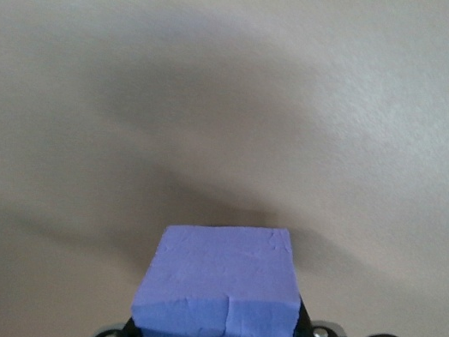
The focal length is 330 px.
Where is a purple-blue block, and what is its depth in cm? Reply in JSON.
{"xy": [218, 294], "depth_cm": 11.7}
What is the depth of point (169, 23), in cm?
16.8
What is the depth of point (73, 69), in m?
0.179
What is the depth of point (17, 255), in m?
0.214
